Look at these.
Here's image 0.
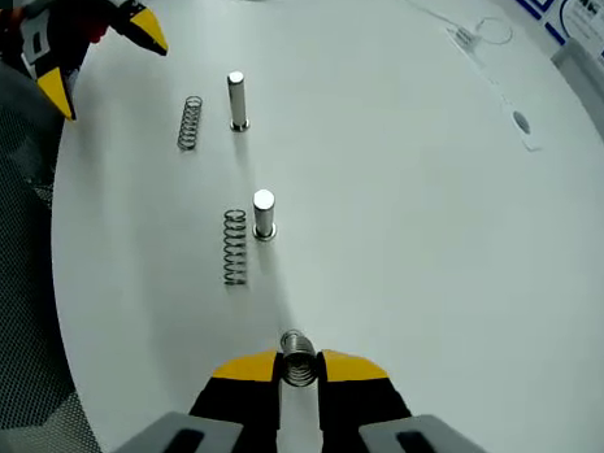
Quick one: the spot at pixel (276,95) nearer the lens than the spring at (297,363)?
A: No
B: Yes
A: No
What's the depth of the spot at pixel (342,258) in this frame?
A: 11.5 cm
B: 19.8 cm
B: 19.8 cm
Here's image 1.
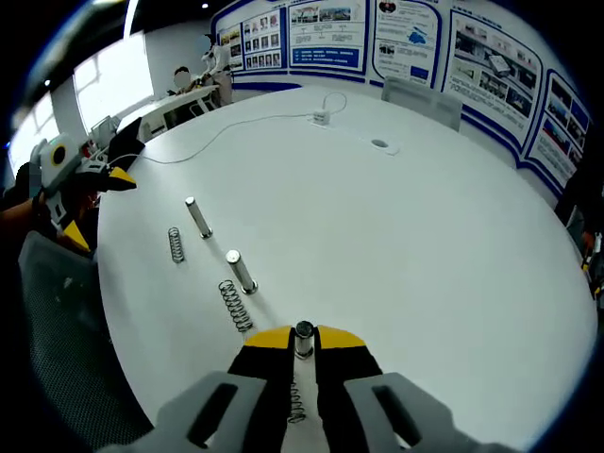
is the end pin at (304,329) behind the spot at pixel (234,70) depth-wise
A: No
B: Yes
A: No
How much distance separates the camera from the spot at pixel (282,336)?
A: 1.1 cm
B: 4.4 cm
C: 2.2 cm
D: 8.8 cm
D: 8.8 cm
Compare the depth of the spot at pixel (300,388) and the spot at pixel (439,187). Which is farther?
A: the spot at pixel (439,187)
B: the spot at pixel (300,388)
A: the spot at pixel (439,187)
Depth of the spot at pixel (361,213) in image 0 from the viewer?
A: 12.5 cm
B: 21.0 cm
B: 21.0 cm
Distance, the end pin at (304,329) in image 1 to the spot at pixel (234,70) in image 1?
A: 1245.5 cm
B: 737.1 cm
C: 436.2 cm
C: 436.2 cm
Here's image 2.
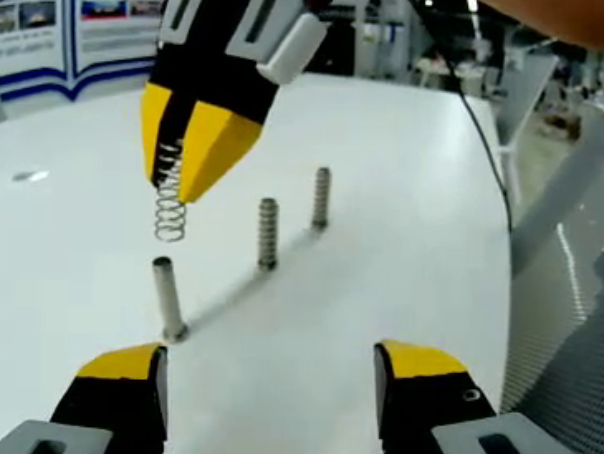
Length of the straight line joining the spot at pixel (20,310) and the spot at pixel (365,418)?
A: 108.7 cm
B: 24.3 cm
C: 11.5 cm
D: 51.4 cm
B: 24.3 cm
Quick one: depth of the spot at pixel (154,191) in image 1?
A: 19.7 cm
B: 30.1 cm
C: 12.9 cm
B: 30.1 cm
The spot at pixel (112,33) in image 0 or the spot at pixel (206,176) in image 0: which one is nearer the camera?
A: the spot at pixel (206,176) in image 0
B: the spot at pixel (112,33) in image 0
A: the spot at pixel (206,176) in image 0
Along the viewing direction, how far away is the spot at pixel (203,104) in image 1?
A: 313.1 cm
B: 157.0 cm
B: 157.0 cm
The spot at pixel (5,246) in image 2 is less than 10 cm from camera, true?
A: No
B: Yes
A: No
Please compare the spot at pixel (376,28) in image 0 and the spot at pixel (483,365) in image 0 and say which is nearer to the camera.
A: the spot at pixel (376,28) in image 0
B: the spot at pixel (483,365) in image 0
B: the spot at pixel (483,365) in image 0
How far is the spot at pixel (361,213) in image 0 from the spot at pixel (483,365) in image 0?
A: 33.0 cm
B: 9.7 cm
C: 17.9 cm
C: 17.9 cm
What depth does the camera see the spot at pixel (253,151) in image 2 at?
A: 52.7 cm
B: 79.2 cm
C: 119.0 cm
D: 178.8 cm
A: 52.7 cm
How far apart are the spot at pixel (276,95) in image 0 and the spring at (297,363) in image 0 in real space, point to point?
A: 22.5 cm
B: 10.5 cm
A: 22.5 cm
